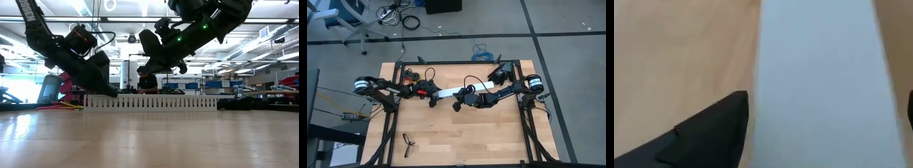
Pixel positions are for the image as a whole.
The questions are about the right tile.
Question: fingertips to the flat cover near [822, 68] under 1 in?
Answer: Yes.

